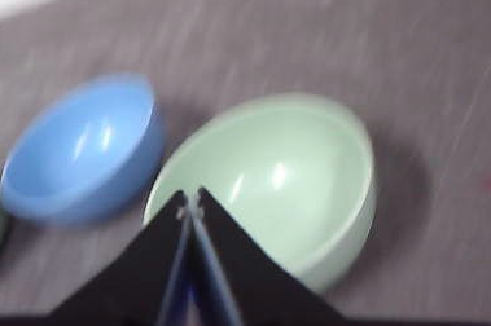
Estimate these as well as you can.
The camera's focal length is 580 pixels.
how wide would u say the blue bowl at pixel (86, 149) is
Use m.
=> Best guess: 0.129 meters.
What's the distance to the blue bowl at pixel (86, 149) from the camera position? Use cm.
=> Looks like 50.9 centimeters.
